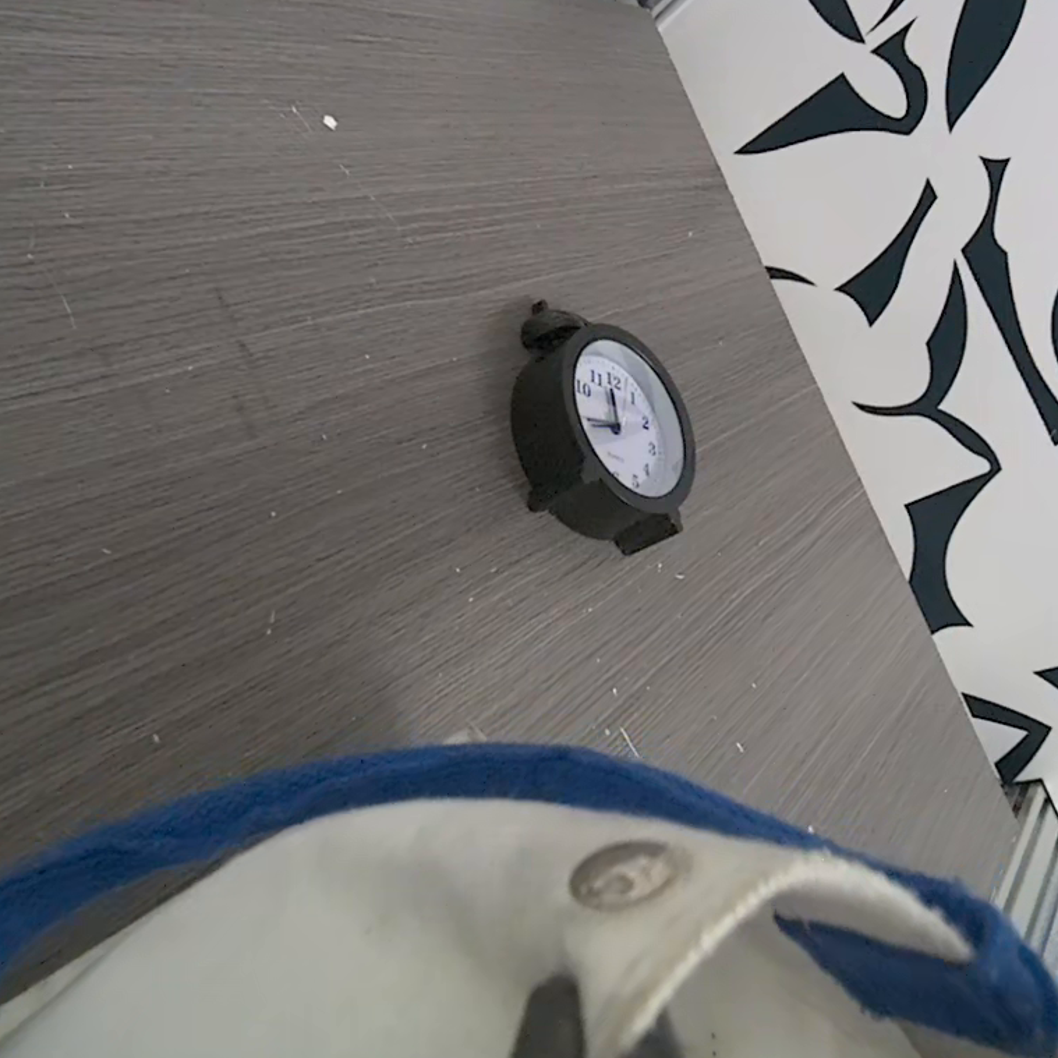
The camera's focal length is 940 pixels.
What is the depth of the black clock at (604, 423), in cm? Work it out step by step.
Real size ≈ 11.0 cm
Edges: (588, 536), (618, 327)
Size in pixels = sqrt((618 - 588)^2 + (536 - 327)^2) = 211 px
Distance = focal length * real size / size in pixels = 940 * 11.0 / 211 = 49.0 cm
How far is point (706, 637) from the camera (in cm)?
55.0
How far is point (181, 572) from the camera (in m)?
0.341
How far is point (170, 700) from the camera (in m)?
0.323
